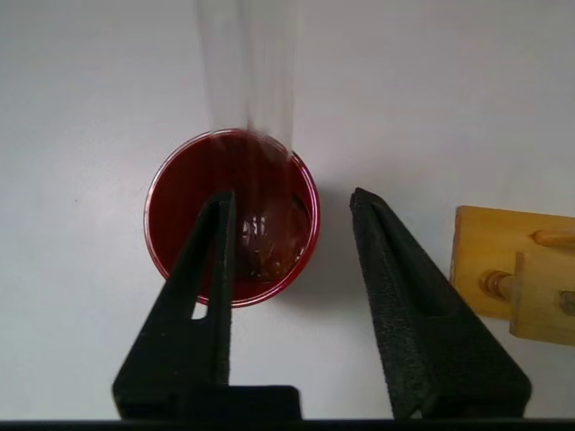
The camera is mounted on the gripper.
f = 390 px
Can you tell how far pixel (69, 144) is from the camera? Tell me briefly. That's 29.1 cm.
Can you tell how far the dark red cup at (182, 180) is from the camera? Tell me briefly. That's 18.3 cm.
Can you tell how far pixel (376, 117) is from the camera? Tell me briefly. That's 26.8 cm.
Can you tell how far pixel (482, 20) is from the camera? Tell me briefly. That's 26.8 cm.
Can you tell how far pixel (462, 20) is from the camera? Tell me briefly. That's 26.9 cm.
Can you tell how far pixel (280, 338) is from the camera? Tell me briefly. That's 25.5 cm.
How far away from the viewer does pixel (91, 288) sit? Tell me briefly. Roughly 27.2 cm.
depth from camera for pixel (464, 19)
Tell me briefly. 26.9 cm or so.
